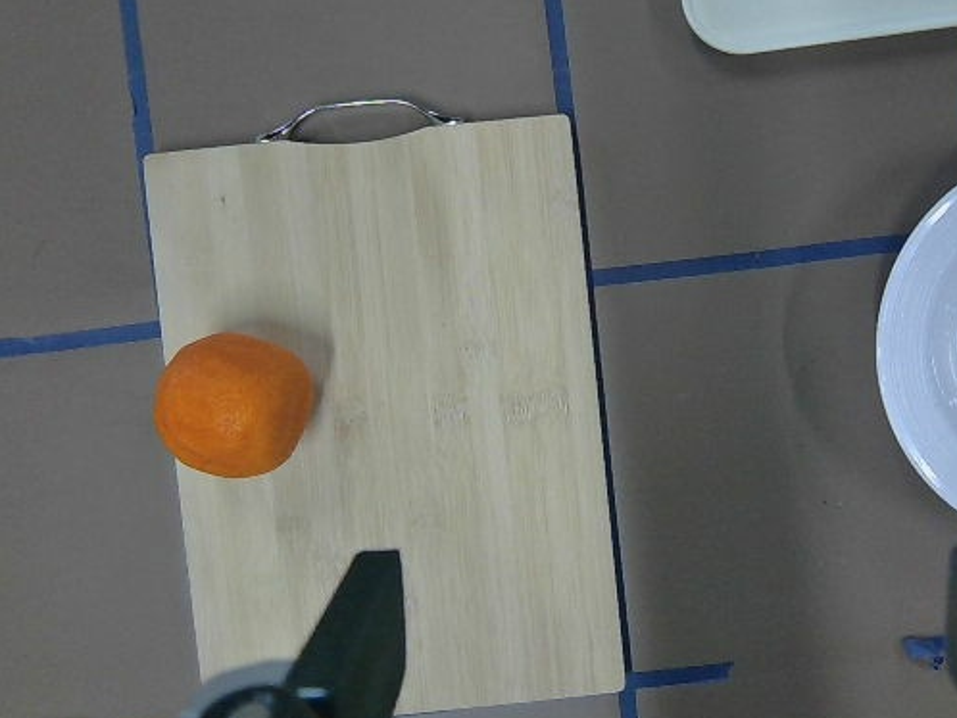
**Question:** Sharing only one half of the picture, right or left, which half would mostly leave out the orange at pixel x=237, y=394?
**Answer:** right

**Question:** Starting from the centre of the picture, which direction leads away from the orange at pixel x=237, y=394, left or right?
**Answer:** right

